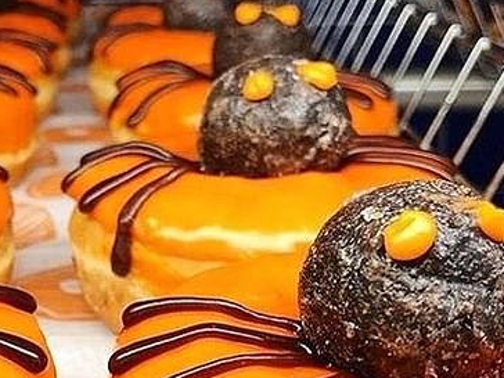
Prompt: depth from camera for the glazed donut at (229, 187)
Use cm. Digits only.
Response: 45.9

